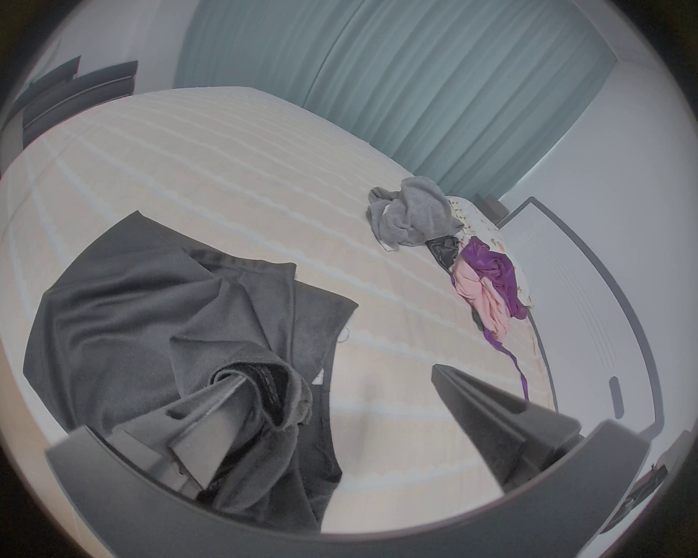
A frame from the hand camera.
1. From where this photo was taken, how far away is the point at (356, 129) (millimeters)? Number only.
1153
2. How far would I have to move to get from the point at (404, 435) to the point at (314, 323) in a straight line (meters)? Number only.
0.160
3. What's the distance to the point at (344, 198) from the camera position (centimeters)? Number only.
38.2
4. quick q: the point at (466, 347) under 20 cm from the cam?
no
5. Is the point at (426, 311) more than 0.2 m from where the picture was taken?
yes
